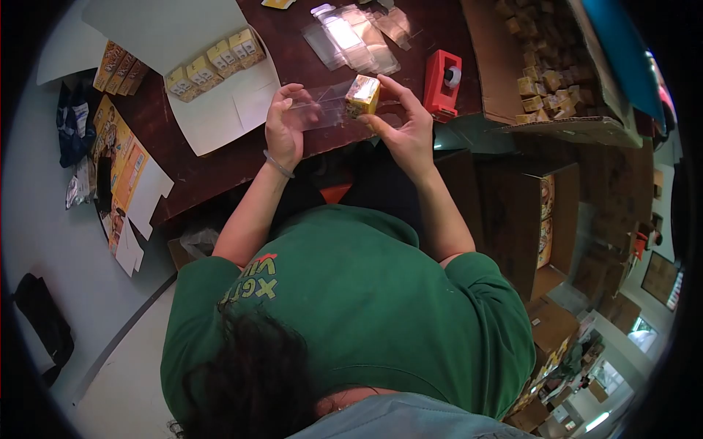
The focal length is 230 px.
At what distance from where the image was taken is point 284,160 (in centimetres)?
32.3

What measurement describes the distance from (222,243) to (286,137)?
21.2cm

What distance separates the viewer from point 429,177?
0.979 feet

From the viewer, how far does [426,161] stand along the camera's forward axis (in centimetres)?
28.5

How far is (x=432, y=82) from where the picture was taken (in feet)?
1.23

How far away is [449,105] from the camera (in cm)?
37.7

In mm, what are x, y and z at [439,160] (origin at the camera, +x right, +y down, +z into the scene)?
(289, -168, 638)

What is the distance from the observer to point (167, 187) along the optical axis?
40.5 cm

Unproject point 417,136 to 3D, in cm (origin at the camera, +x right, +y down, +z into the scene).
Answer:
(9.2, -10.0, 26.7)

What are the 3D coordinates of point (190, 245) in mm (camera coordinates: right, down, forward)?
(-532, 108, 631)

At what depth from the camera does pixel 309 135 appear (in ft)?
1.37

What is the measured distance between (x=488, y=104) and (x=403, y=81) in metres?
0.22

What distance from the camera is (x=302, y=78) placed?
1.296ft

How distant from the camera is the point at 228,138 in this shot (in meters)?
0.38
